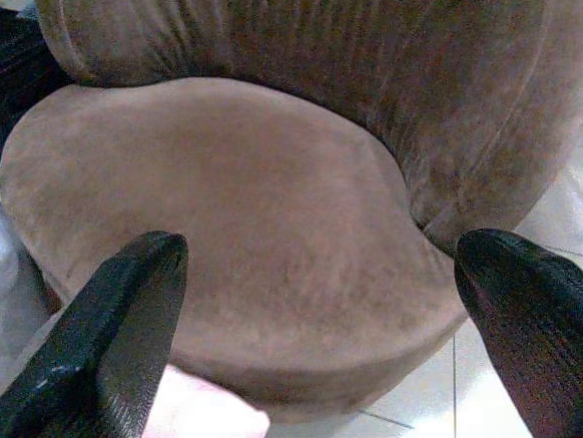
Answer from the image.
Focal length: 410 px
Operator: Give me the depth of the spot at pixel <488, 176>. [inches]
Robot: 18.0 inches
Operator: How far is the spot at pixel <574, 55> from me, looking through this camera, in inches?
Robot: 16.9 inches
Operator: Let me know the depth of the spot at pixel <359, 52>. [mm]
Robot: 680 millimetres
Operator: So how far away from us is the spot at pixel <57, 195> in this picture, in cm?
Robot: 54.2 centimetres
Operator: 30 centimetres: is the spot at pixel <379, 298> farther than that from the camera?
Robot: Yes
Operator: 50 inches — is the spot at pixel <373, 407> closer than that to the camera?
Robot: Yes
